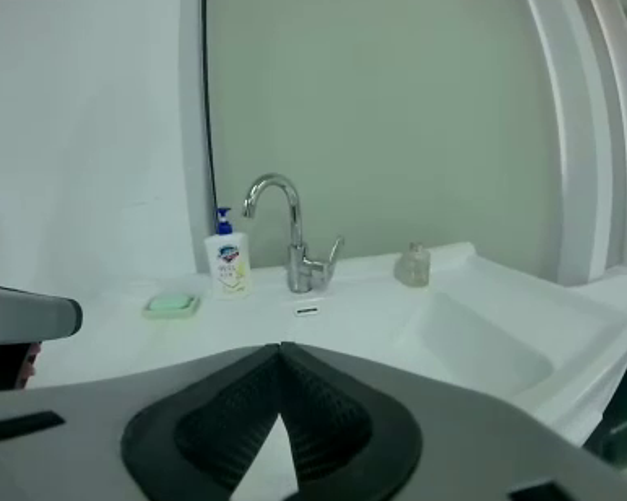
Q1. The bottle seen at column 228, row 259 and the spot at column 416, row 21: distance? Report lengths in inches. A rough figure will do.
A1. around 39 in

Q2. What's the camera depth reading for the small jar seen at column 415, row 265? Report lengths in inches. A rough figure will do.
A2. around 22 in

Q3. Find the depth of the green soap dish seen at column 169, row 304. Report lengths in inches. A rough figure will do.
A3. around 19 in

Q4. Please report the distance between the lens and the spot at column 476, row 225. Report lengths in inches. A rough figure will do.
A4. around 33 in

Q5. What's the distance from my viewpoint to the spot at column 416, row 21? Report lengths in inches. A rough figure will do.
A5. around 25 in

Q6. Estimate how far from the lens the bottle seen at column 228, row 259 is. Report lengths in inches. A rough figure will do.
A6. around 19 in

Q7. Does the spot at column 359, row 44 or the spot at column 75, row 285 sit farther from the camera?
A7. the spot at column 359, row 44

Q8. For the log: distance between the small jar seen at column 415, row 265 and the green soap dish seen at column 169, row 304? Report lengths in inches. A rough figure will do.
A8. around 22 in

